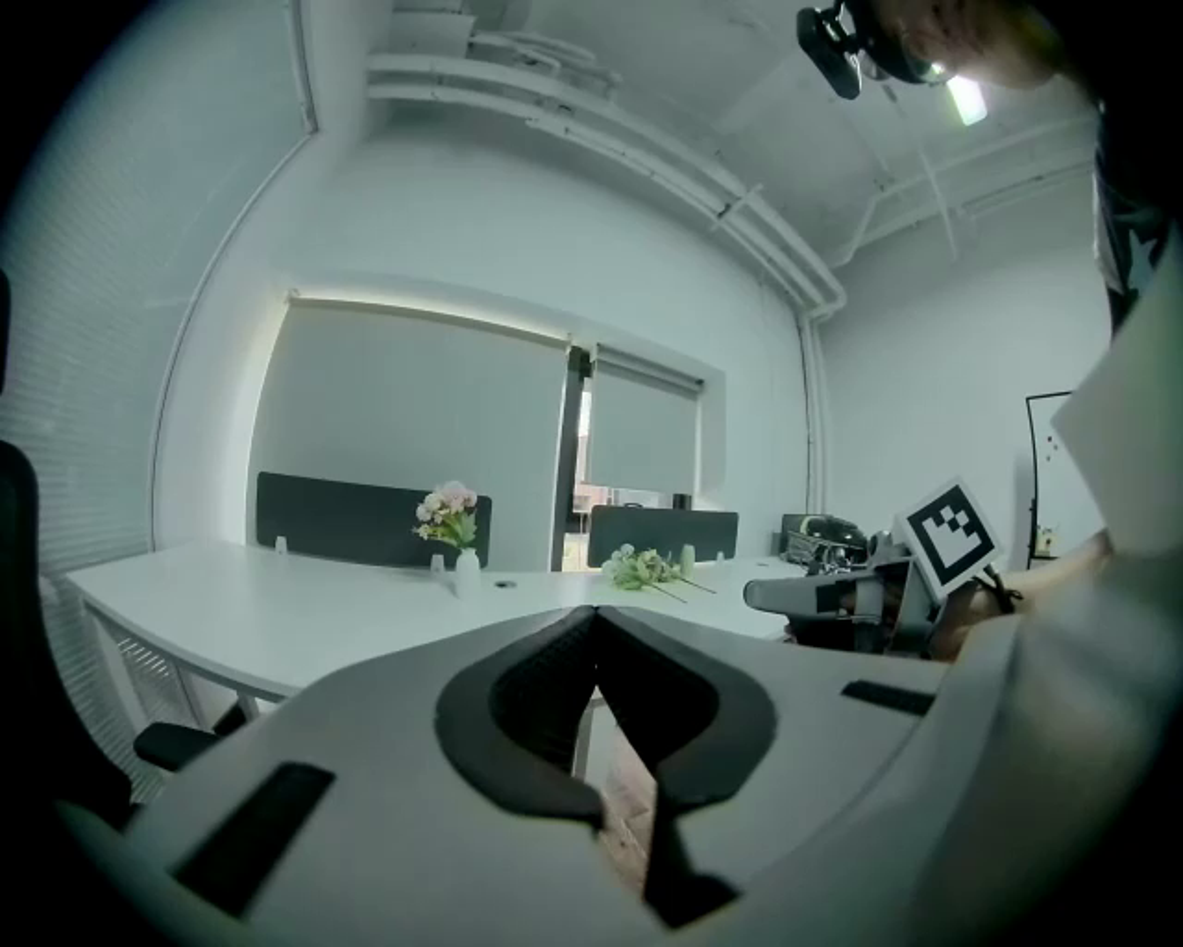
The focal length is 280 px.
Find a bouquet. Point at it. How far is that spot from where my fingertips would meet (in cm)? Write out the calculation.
Where the fingertips would meet: at (610, 601), depth: about 11.0 cm
Bouquet: at (446, 515), depth: about 60.9 cm
Forward = object depth - fingertip depth = 60.9 - 11.0 = 49.9 cm
Right of the fingertips: about -34.8 cm
Down from the fingertips: about 4.5 cm
Total distance = sqrt(forward^2 + right^2 + down^2) = sqrt(49.9^2 + (-34.8)^2 + 4.5^2) = 61.0 cm
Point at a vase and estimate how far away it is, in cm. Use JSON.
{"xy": [466, 583], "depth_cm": 63.0}
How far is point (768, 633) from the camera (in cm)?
52.6
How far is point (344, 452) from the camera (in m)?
0.801
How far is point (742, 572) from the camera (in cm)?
106.5
